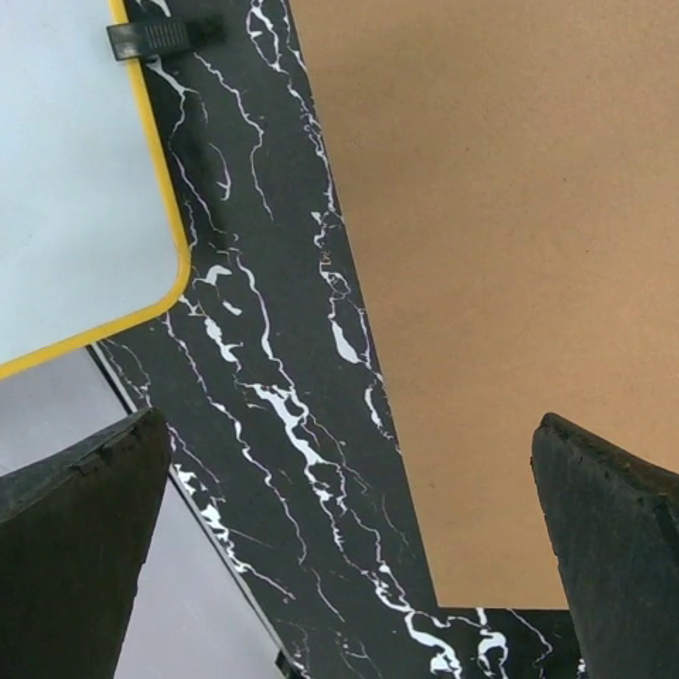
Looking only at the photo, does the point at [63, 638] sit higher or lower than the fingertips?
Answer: Lower.
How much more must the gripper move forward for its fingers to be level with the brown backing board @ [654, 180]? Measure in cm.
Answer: 13.4 cm.
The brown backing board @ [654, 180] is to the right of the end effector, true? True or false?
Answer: True.
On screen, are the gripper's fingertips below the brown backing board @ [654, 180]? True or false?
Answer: True.
